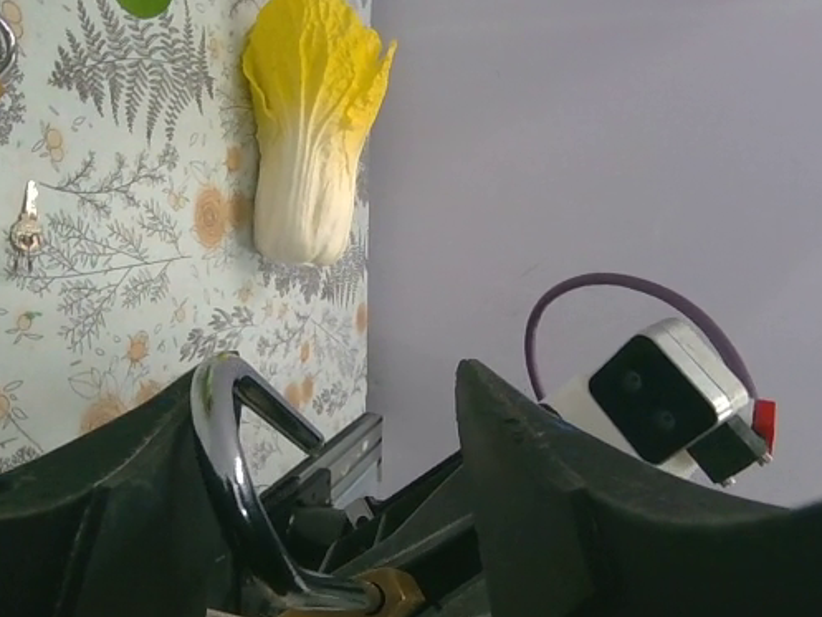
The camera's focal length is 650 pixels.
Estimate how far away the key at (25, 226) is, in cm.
31.6
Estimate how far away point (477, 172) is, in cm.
80.5
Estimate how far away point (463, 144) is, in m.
0.808
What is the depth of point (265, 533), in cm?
10.5
